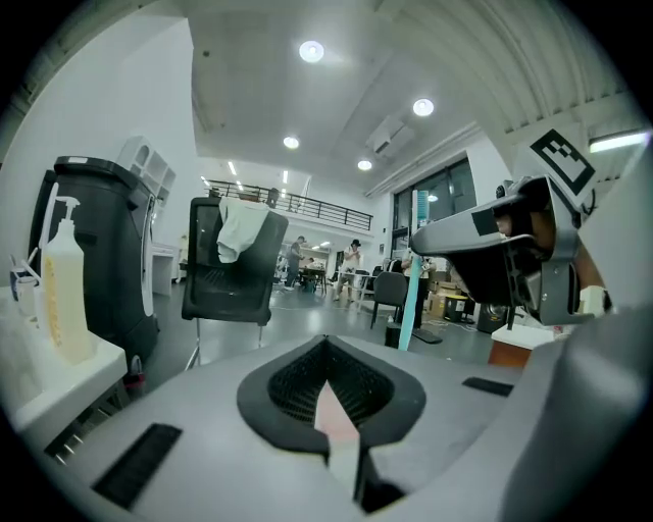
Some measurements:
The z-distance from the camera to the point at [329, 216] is 6.019 meters.
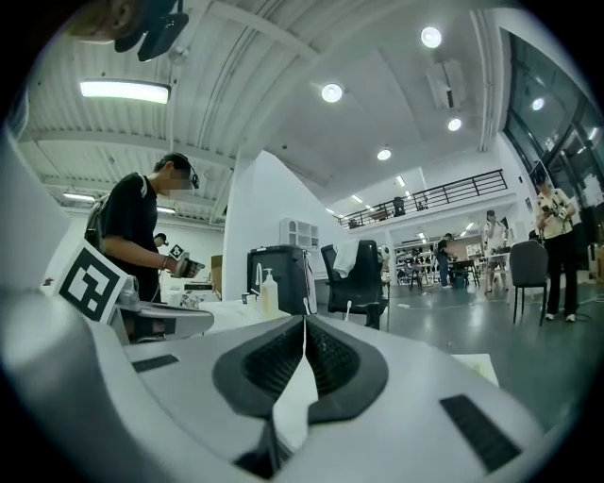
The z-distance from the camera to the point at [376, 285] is 1.011 meters.
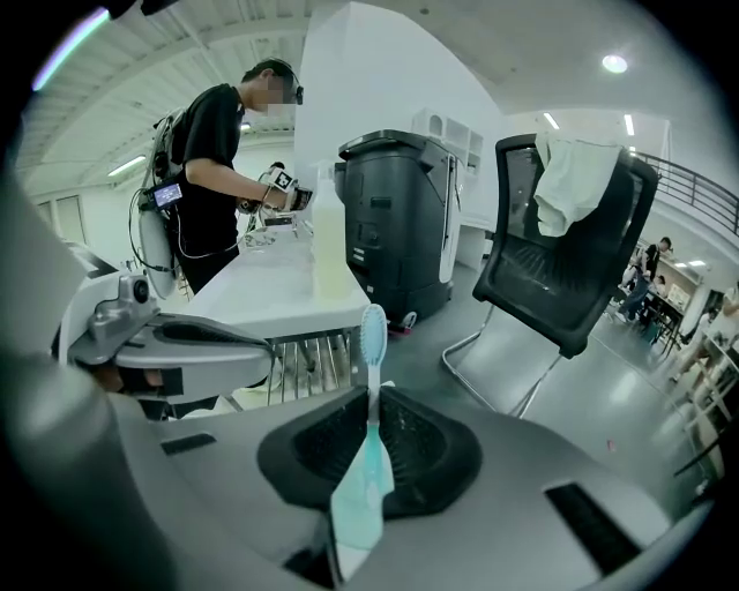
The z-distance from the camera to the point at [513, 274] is 0.544 meters.
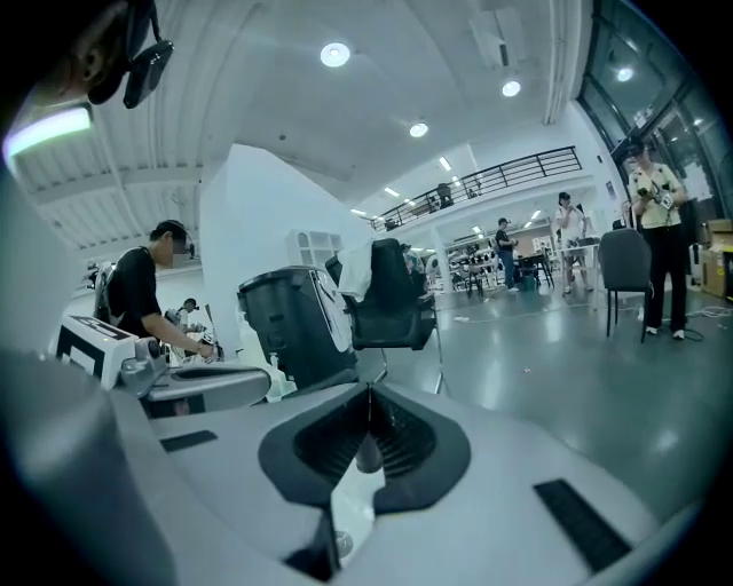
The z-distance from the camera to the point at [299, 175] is 2.676 meters.
